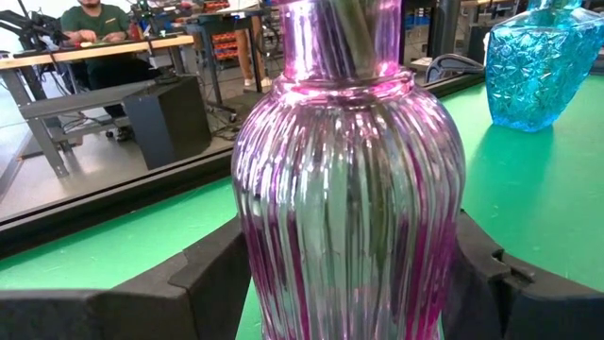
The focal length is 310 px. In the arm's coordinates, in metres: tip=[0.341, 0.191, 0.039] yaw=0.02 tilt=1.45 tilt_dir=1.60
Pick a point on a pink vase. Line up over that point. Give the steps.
Pink vase: at (349, 190)
Going straight down, the gripper lands at: (335, 330)
Gap right in the picture ≈ 0.002 m
Gap up in the picture ≈ -0.031 m (as if seen from straight overhead; perspective puts the point's pixel above the landing spot)
Picture right, in the arm's axes = (cos(yaw), sin(yaw)) = (cos(0.02), sin(0.02)) = (1.000, 0.020)
Picture up, in the arm's axes = (-sin(yaw), cos(yaw)) = (-0.020, 1.000)
Move = gap right × picture right + gap up × picture up = 0.002 × (1.000, 0.020) + (-0.031) × (-0.020, 1.000) = (0.003, -0.031) m
Goal = tip + move = (0.341, 0.191) + (0.003, -0.031) = (0.344, 0.160) m
Length of the move = √(0.003² + (-0.031)²) = 0.031 m
Lined up before moving (within 0.02 m)? 0.031 ≥ 0.02, so no
